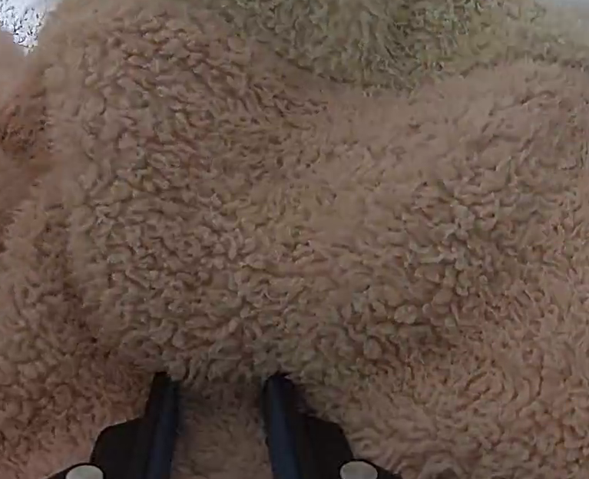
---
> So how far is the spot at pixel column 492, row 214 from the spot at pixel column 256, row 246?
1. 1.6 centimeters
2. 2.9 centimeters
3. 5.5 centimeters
3
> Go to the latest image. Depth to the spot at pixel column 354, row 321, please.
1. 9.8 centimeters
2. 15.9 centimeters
1
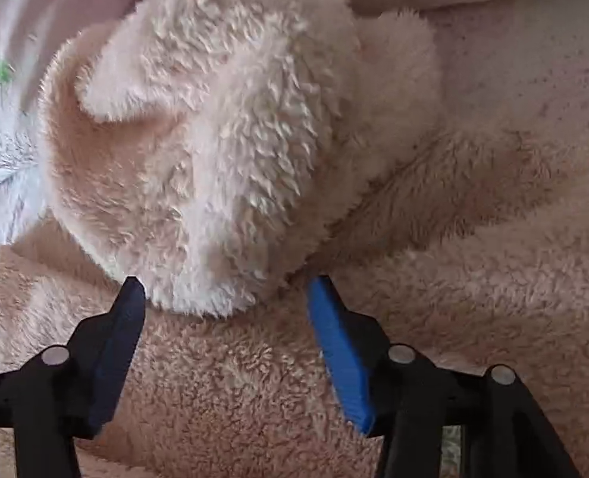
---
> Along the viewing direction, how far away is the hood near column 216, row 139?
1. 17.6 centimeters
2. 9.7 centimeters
2
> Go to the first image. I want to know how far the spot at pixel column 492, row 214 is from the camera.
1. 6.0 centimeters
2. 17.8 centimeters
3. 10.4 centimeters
3
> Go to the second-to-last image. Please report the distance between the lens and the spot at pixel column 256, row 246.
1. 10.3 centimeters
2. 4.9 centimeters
1
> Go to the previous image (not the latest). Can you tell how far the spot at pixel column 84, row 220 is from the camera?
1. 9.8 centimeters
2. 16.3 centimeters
1
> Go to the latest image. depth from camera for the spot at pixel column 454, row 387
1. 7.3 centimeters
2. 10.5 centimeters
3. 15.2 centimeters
1
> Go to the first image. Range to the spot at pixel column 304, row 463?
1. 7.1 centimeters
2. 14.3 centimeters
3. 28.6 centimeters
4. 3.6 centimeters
1
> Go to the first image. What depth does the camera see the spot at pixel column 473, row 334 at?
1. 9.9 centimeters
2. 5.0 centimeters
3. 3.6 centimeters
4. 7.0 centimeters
1
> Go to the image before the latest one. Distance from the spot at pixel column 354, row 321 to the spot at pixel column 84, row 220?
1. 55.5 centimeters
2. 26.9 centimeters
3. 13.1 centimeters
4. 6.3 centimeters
4
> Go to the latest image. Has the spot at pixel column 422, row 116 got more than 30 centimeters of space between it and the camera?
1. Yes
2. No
2
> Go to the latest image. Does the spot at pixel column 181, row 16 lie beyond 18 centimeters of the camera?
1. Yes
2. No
2
